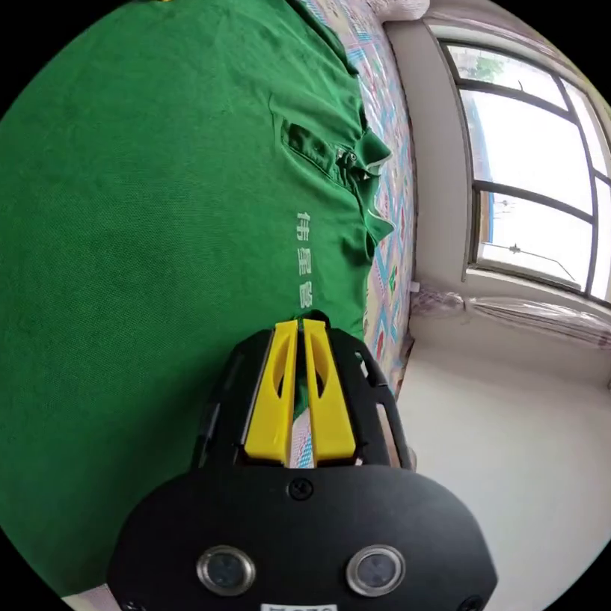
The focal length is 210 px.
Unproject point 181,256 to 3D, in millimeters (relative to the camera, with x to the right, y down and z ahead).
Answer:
(-77, -32, 117)

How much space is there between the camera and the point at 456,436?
35.85 inches

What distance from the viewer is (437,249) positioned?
1545 millimetres

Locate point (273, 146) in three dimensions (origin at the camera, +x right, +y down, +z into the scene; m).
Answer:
(-0.030, -0.149, 0.166)

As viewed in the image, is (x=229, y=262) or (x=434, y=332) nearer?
(x=229, y=262)

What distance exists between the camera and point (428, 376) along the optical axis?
144.8 centimetres

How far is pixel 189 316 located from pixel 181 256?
0.039 m

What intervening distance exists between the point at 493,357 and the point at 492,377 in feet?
0.965

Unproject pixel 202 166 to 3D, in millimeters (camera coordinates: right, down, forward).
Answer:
(-69, -96, 117)

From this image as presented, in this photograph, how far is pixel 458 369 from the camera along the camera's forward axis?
1.443 m

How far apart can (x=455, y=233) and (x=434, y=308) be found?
0.659 meters

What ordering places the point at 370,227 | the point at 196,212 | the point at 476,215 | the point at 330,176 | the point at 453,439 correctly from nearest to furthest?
the point at 196,212 → the point at 330,176 → the point at 370,227 → the point at 453,439 → the point at 476,215

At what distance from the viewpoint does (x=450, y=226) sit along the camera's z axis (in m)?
1.418

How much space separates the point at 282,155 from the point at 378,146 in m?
0.282

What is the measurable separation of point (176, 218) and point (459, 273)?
6.474ft

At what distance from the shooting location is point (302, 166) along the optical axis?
203mm

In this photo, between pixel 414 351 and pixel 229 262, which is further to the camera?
pixel 414 351

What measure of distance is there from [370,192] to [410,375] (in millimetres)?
1548

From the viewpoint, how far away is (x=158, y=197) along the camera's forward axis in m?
0.098

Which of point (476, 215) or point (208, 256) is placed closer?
point (208, 256)

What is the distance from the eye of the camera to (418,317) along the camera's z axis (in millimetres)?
1802

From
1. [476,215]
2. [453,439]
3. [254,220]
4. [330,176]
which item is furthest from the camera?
[476,215]

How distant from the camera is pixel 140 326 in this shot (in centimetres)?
9.9
